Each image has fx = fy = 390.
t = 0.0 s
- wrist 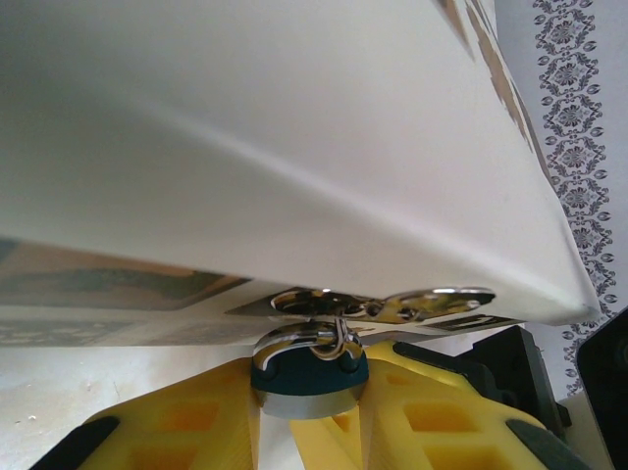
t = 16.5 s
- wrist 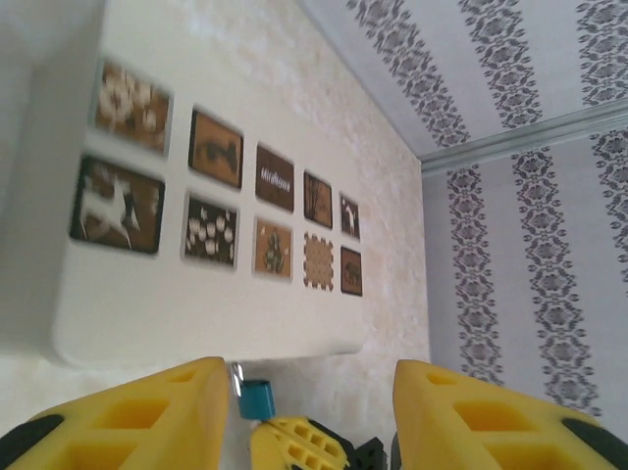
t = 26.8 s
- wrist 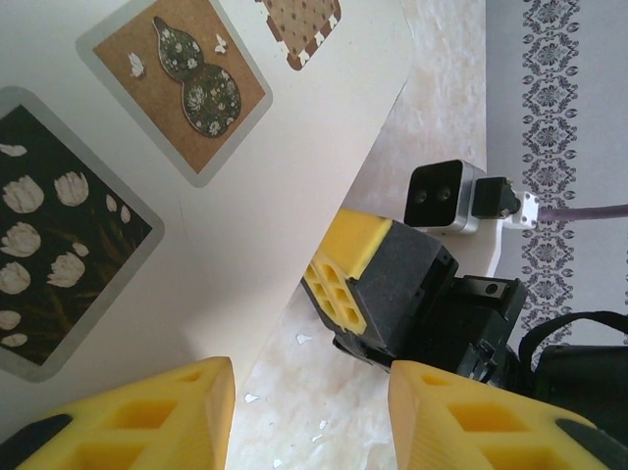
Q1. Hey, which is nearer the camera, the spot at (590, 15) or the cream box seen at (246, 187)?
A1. The cream box seen at (246, 187).

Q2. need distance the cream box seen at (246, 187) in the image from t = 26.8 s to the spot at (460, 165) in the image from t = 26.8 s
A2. About 15.8 cm.

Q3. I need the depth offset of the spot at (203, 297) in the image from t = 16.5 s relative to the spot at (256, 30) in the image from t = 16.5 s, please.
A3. About -22.0 cm.

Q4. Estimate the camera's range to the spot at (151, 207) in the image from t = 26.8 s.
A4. About 8.5 cm.

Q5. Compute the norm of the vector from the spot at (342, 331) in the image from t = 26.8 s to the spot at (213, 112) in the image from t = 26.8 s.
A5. About 13.5 cm.

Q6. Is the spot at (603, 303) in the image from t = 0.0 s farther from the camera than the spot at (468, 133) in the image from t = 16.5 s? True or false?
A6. False.

